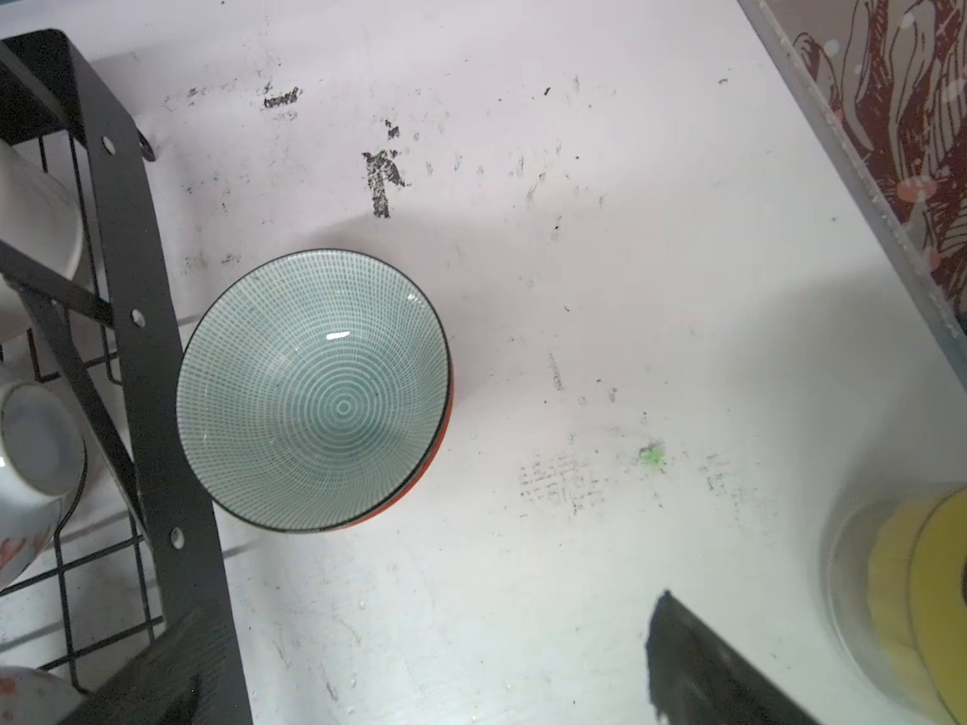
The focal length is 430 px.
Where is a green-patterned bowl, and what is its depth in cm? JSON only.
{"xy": [315, 376], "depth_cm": 20.4}
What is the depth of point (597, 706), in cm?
20.8
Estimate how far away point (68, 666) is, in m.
0.212
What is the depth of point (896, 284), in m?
0.258
